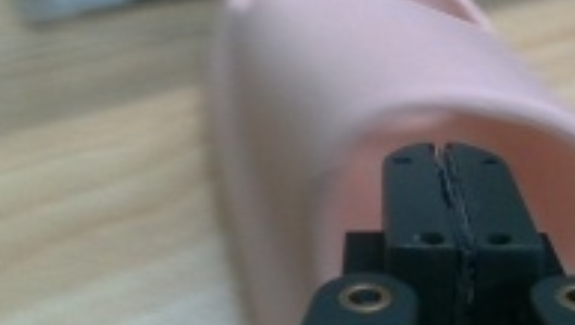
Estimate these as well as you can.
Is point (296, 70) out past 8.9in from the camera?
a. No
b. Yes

a

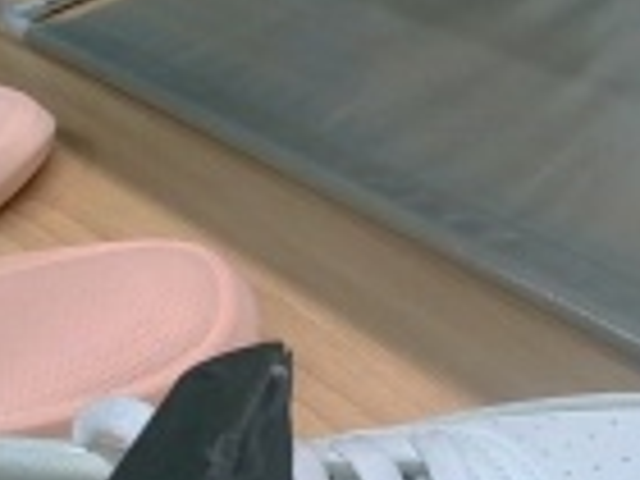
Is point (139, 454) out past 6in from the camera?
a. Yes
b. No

b

